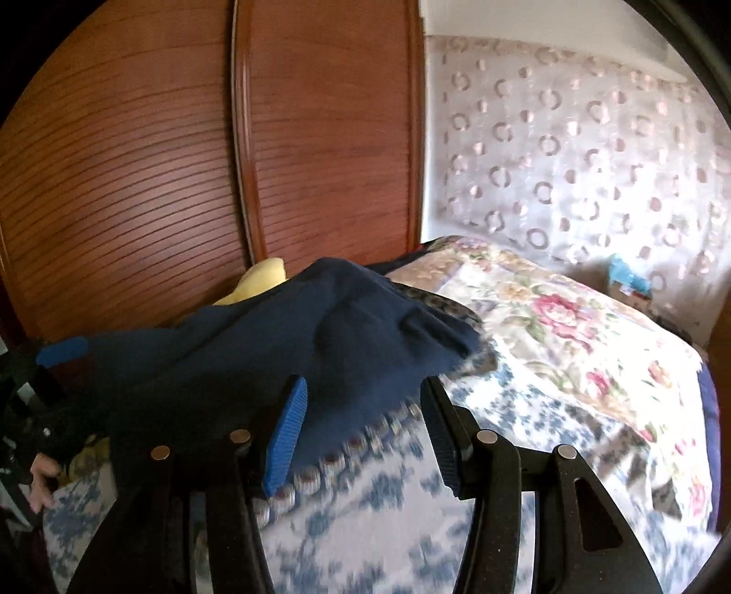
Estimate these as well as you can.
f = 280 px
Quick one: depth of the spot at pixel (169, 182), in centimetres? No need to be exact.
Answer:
Depth: 54 cm.
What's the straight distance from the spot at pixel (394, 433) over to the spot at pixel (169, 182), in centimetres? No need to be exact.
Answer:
I'd say 73 cm.
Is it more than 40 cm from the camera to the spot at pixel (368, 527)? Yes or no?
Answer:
No.
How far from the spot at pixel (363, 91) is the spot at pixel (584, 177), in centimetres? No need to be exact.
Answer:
Best guess: 118 cm.
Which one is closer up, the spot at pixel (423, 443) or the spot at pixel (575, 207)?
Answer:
The spot at pixel (423, 443).
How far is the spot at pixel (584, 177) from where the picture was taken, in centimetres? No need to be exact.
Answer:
Estimated at 105 cm.
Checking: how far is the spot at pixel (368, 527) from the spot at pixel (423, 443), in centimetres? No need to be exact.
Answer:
Around 9 cm, point to point.
